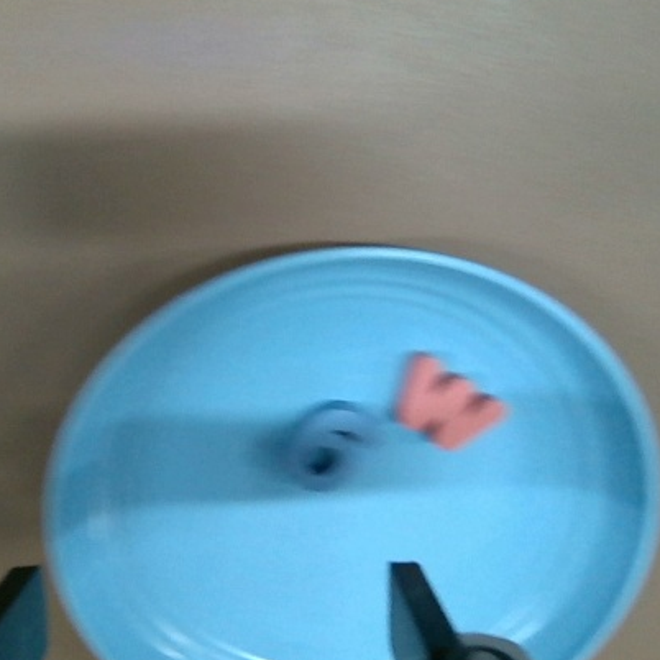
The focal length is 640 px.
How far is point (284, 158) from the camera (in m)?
0.188
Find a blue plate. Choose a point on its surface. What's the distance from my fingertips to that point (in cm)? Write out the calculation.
Where the fingertips would meet: pixel (217, 577), depth ~ 16.4 cm
Blue plate: pixel (225, 585), depth ~ 23.4 cm
Ahead = object depth - fingertip depth = 23.4 - 16.4 = 7.0 cm
Right of the fingertips ~ -0.2 cm
Down from the fingertips ~ 2.9 cm
Straight-line distance = sqrt(ahead**2 + right**2 + down**2) = sqrt(7.0**2 + (-0.2)**2 + 2.9**2) = 7.6 cm
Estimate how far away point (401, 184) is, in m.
0.190
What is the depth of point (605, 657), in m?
0.256
